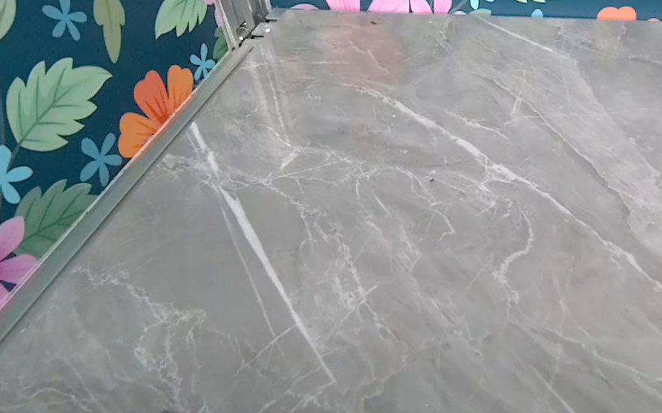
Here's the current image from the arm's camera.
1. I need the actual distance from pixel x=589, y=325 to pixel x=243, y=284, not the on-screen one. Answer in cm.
15.7 cm
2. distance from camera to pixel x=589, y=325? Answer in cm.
19.5 cm
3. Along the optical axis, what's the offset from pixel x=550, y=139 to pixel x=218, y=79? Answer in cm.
12.4 cm
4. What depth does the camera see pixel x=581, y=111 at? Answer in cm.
28.7 cm
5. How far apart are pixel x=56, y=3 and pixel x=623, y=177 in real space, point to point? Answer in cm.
36.4 cm
